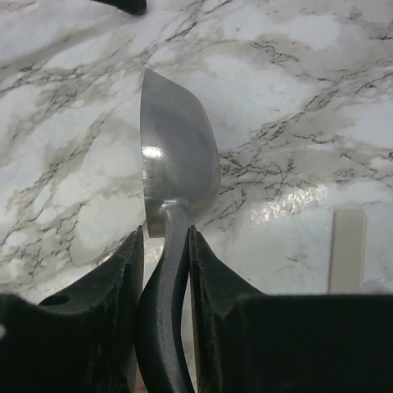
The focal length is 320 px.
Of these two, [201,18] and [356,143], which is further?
[201,18]

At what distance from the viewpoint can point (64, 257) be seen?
10.75 inches

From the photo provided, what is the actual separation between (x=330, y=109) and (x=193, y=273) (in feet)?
0.653

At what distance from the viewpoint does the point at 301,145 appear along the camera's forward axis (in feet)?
0.833

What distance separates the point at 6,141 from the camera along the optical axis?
0.300 m

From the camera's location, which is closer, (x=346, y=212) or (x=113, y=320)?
(x=113, y=320)

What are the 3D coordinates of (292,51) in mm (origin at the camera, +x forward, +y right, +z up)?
(266, 78, 119)

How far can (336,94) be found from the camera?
255 mm

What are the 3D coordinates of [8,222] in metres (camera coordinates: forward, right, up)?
(0.287, -0.174, -0.024)

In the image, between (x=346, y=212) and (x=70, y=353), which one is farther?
(x=346, y=212)

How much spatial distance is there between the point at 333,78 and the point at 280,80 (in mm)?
41

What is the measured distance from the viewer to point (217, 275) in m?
0.095

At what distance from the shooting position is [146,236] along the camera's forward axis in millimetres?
264

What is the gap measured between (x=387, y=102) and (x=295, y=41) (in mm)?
87

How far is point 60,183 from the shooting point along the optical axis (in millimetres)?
284

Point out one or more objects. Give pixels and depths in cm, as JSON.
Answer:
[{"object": "metal scoop", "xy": [180, 156], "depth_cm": 15.4}]

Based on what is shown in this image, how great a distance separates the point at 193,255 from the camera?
11.7cm

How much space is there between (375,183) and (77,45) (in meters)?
0.288
